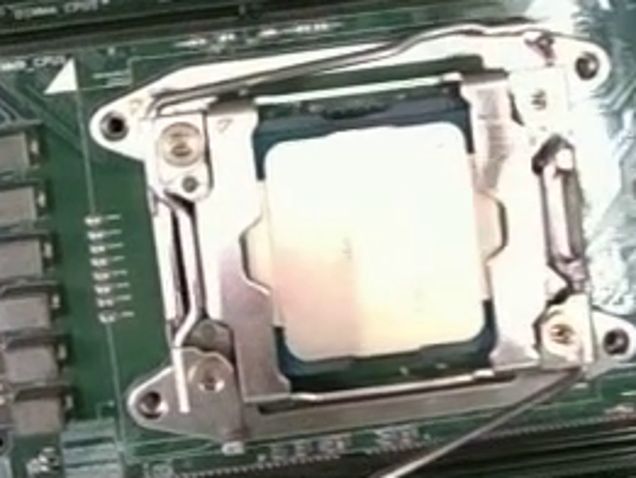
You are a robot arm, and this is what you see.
- From where this photo was taken, how far away is the spot at (x=337, y=381)?
- Estimated at 196 mm.
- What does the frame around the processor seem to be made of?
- It seems to be made of shiny metal.
- At what distance from the camera does the spot near (x=525, y=164) appear?
- About 190 mm.
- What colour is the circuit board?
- Green
- Could you estimate how far the spot at (x=32, y=430) is from the camera?
- I'd say 188 mm.
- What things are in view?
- Circuit board, processor, metal frame, levers, screws, grey components
